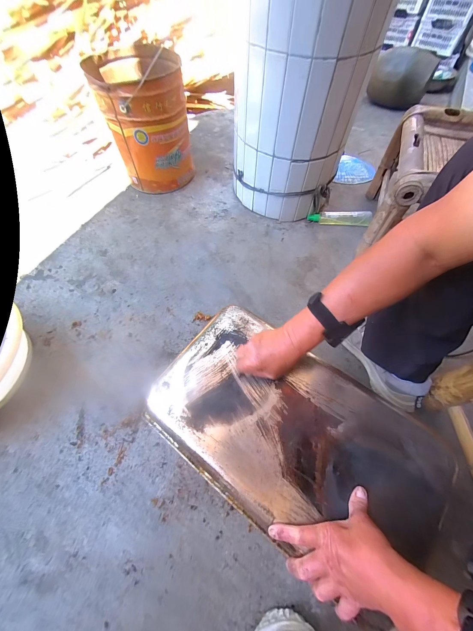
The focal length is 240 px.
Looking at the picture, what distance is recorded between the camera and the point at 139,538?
47.6 centimetres

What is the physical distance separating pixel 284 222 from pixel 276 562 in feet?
3.020

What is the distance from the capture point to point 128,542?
1.551 feet

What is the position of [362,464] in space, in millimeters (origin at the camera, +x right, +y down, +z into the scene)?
(206, 244, 401)

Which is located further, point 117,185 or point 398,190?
point 117,185

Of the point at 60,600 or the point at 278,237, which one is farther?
the point at 278,237

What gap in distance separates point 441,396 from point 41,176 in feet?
8.056

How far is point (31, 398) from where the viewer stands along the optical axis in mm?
597

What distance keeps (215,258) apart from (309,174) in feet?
1.258

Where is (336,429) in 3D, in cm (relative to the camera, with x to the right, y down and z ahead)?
(17.3, 19.6, 42.2)

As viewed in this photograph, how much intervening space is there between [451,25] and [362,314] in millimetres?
2049

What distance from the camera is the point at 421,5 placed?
1270 millimetres

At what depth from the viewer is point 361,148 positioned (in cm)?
103.4

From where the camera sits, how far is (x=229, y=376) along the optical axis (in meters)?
0.467

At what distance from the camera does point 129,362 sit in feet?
2.109

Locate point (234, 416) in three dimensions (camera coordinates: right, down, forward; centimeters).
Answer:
(-0.3, 17.8, 43.3)

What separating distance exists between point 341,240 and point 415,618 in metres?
0.841

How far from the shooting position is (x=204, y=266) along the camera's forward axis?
80.9 cm

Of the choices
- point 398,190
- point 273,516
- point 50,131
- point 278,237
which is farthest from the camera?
point 50,131

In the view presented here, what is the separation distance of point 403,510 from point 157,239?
0.922 metres

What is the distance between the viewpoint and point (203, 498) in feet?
1.661

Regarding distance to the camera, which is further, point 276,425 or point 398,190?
point 398,190

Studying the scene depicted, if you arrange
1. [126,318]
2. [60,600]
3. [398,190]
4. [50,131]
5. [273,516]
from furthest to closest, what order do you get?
[50,131] > [126,318] > [398,190] > [60,600] > [273,516]
